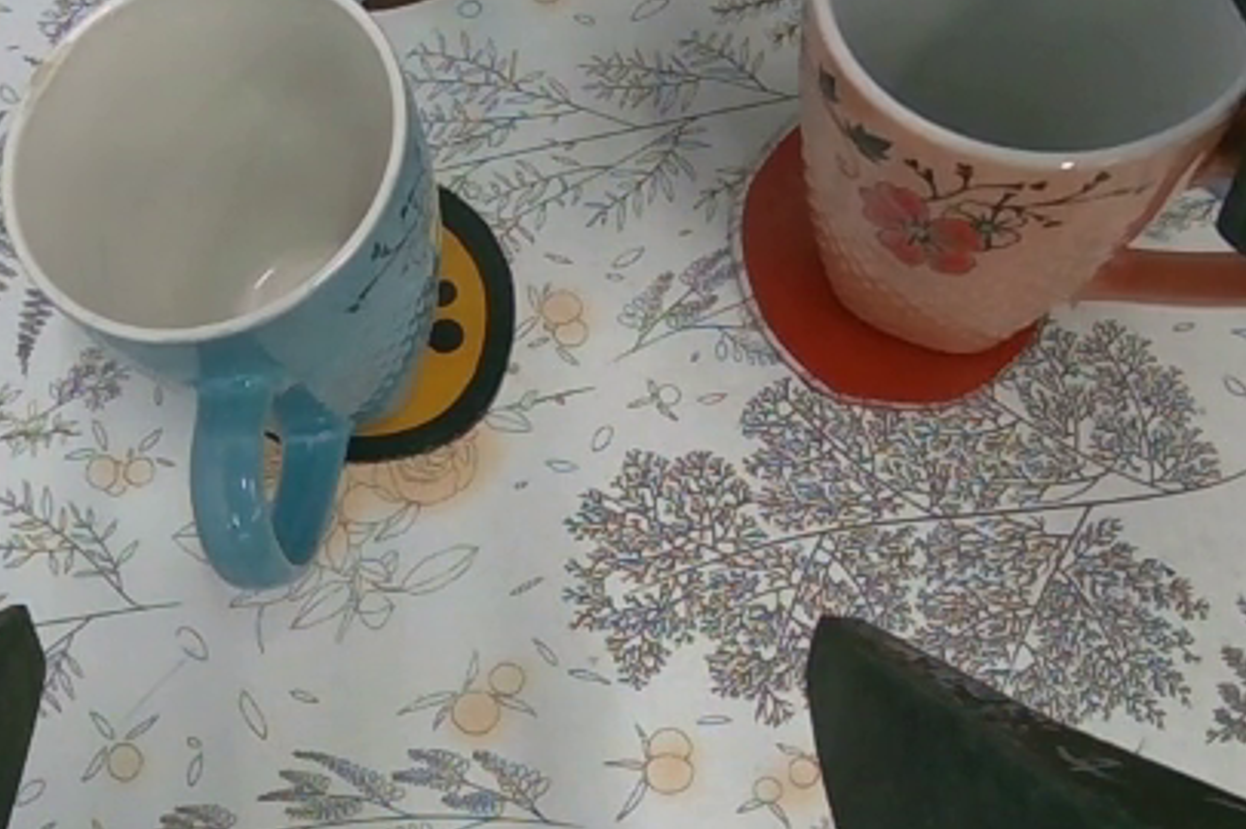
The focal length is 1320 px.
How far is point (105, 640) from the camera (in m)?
0.34
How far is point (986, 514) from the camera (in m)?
0.31
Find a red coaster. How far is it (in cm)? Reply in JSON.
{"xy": [866, 366], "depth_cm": 32.5}
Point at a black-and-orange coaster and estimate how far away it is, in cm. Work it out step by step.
Pixel: (434, 419)
Edges: (411, 457), (490, 231)
Span in the image = √((490 - 411)² + (457 - 231)²) = 239 px
Physical span ≈ 6.5 cm
Depth = focal length · physical span / span in the image = 1320 · 6.5 / 239 = 35.9 cm
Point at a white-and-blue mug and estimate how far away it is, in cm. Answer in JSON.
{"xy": [216, 151], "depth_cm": 31.2}
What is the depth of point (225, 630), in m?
0.34
